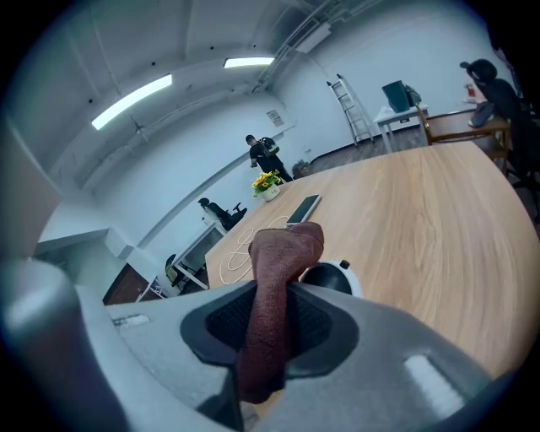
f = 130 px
Question: In the actual world, pixel column 174, row 198 is how far from pixel column 277, row 161? Don't use digits.
Answer: Two hundred twenty-eight centimetres.

Question: Of the two, pixel column 278, row 153 and pixel column 235, row 167, which is closest to the camera?
Answer: Pixel column 235, row 167.

Question: Point to the cloth.
Answer: column 272, row 279

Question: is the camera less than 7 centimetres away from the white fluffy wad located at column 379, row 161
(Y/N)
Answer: White fluffy wad not visible.

